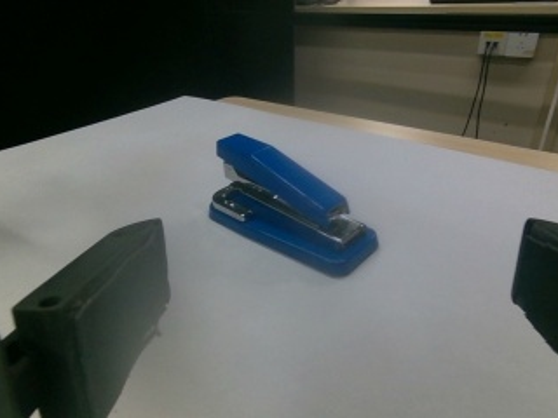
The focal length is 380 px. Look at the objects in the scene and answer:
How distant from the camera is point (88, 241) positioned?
11.64 inches

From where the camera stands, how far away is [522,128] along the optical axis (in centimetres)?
127.3

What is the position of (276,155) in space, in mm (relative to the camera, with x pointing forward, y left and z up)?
(271, 1, 38)

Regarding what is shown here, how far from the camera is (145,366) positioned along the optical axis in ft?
0.63

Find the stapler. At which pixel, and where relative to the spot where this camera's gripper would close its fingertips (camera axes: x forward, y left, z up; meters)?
[290,202], offset (0.143, 0.009, 0.010)

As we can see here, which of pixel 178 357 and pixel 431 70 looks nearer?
pixel 178 357

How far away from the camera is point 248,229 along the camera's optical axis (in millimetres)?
274

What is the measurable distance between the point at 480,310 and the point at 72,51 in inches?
34.95

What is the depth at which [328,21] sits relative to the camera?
149.6cm

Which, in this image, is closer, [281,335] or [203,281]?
[281,335]

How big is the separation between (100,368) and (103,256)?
20 millimetres

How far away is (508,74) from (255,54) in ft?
2.79

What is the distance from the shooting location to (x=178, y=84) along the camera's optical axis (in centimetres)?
101.6

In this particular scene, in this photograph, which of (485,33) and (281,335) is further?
(485,33)

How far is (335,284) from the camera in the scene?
229 mm

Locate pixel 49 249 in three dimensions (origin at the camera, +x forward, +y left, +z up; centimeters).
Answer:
(29.0, 16.8, -3.0)

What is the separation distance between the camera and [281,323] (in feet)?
0.68

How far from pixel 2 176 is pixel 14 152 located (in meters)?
0.08
